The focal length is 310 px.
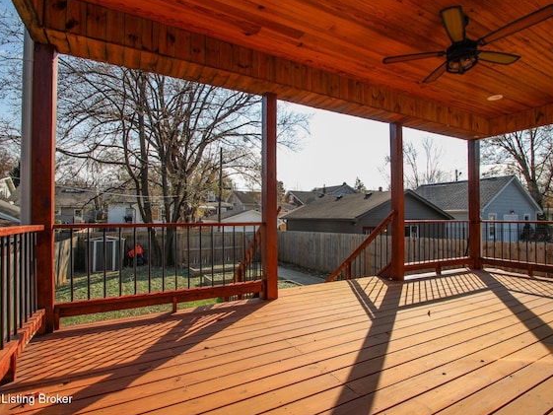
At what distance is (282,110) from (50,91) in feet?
31.4

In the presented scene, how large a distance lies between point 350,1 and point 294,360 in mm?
2513

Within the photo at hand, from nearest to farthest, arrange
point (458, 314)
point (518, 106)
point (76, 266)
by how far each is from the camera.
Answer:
point (458, 314), point (518, 106), point (76, 266)

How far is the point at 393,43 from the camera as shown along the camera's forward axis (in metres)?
2.82

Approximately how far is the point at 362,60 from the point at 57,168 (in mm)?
9572

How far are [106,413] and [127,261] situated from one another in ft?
33.0

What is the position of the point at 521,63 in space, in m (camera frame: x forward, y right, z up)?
(3.14, 2.45, 1.44)

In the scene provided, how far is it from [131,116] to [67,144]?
6.60ft

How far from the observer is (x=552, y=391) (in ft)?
5.42

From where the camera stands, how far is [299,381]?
5.73 ft

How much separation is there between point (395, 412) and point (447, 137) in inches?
185

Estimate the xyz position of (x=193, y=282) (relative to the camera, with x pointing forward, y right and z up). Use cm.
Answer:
(846, -222, -201)

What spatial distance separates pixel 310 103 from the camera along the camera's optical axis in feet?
12.0

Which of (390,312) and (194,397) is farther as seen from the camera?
(390,312)

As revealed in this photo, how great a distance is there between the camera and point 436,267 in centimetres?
475

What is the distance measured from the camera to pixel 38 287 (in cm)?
236

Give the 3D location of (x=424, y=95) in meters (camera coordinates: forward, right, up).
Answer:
(3.98, 1.87, 1.42)

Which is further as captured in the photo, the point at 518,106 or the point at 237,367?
the point at 518,106

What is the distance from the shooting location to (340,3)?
90.4 inches

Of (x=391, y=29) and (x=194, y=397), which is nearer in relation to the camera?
(x=194, y=397)

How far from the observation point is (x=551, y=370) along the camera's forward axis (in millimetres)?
1878

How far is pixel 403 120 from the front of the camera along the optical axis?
13.7 ft

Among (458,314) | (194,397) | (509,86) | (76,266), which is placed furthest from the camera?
(76,266)
